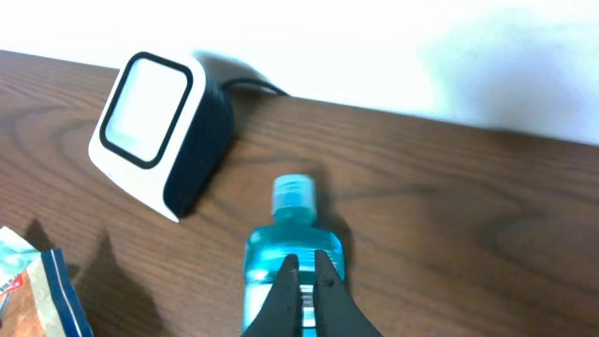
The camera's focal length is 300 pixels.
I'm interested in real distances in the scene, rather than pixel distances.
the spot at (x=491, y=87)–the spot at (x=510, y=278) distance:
137 mm
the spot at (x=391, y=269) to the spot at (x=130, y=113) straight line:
234 mm
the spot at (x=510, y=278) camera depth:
209 mm
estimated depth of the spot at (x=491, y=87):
223 mm
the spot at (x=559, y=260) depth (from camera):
208 mm
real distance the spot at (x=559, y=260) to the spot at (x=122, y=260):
343 mm
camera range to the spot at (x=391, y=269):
226 mm
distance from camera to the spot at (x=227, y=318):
232 mm
